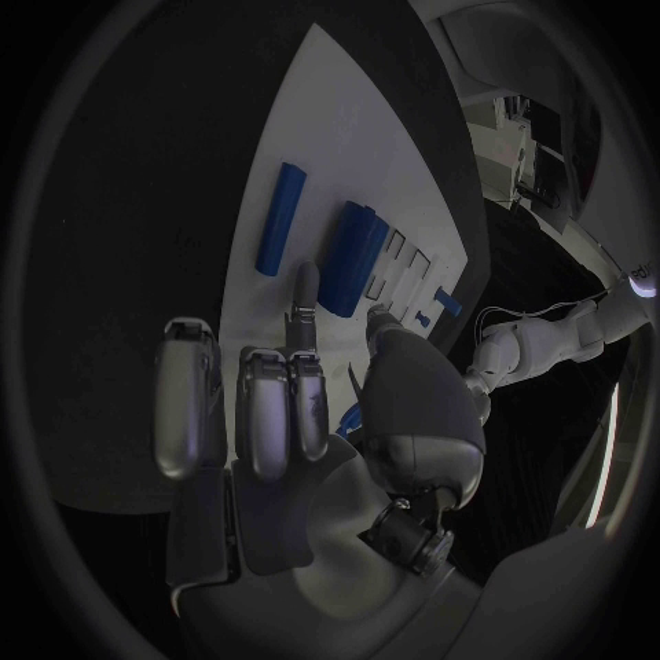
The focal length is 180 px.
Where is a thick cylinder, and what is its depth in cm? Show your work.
Pixel: (351, 255)
Edges: (327, 250), (371, 269)
Size in pixels = sqrt((371 - 327)**2 + (269 - 250)**2) = 48 px
Real size ~ 3.1 cm
Distance from the camera = focal length * real size / size in pixels = 180 * 3.1 / 48 = 11.6 cm
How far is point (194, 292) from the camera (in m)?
0.097
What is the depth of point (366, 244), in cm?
10.8
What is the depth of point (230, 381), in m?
0.133
